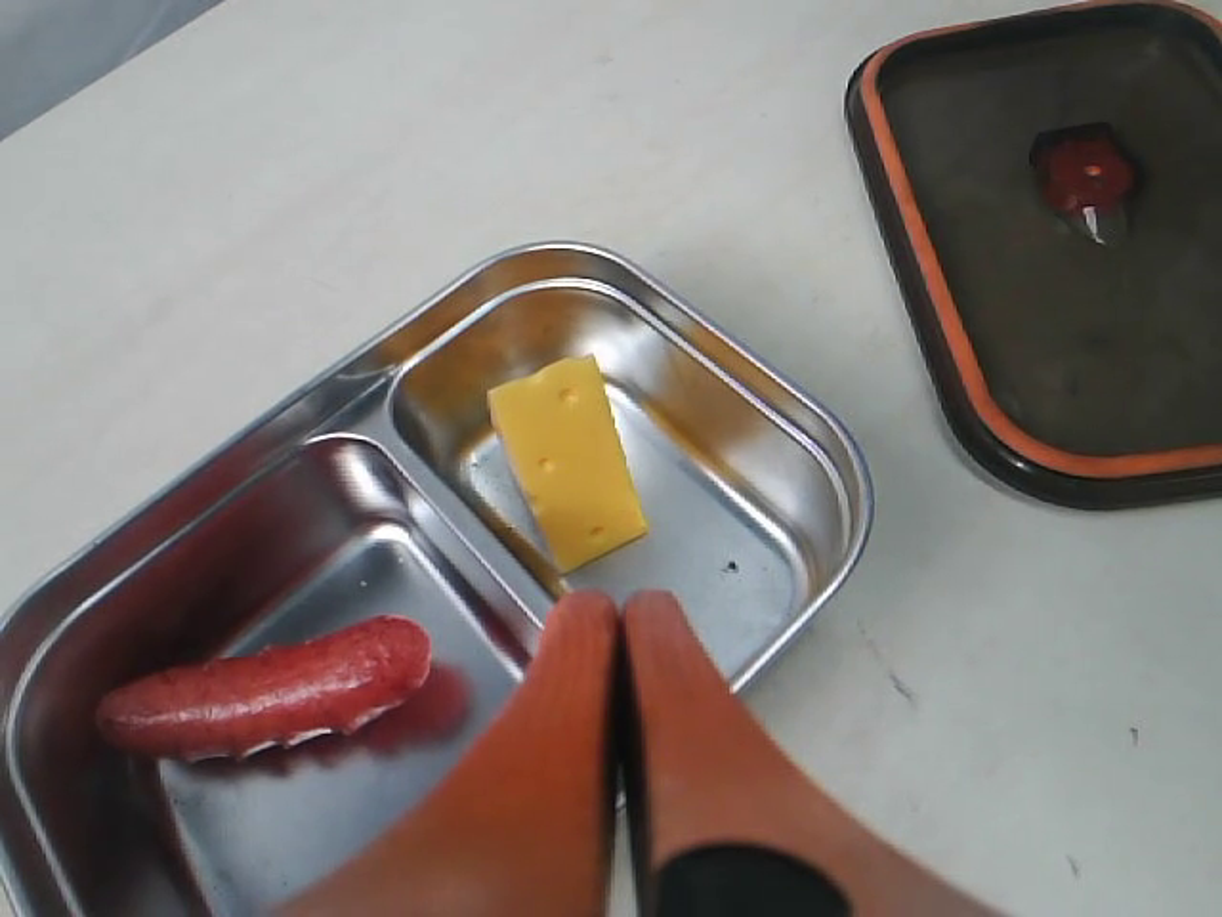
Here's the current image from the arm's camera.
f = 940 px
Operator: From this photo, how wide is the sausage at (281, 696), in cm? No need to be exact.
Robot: About 3 centimeters.
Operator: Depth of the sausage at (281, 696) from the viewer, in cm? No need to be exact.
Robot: About 27 centimeters.
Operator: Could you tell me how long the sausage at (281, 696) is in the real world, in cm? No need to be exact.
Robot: About 9 centimeters.
